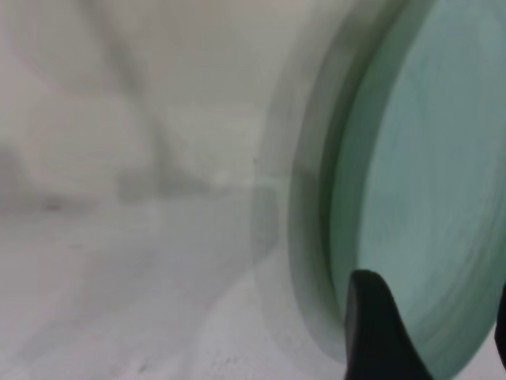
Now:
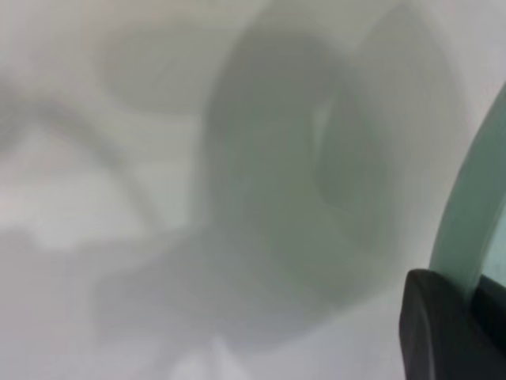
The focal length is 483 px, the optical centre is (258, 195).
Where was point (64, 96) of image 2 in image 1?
out of view
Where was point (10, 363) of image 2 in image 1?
[196, 102]
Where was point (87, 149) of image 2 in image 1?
out of view
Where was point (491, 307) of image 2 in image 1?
on the gripper
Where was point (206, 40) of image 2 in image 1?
out of view
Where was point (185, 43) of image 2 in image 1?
out of view
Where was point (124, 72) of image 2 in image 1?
out of view
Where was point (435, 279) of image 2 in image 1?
on the gripper
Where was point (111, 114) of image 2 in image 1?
out of view
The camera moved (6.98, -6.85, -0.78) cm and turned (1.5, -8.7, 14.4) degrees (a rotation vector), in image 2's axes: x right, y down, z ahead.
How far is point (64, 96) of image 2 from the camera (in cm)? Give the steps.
Match in image 1: out of view, so can't triangulate
Depth ≈ 14.3 cm
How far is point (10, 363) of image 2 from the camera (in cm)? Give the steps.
Match in image 1: (196, 102)
Lens distortion: small
With the camera's turn undone = (196, 102) rotated by (-1.5, 8.7, -14.4) degrees = (250, 125)
Disparity in x = 250 - 10 = 240 px
Pixels from centre = 250 - 258 = -8 px
Depth = (focal length * move right - pixels from centre * move ahead) / disparity = (483 * 6.98 - (-8) * (-0.78)) / 240 = (3371.34 - 6.24) / 240 = 3365.1 / 240 = 14.0 cm
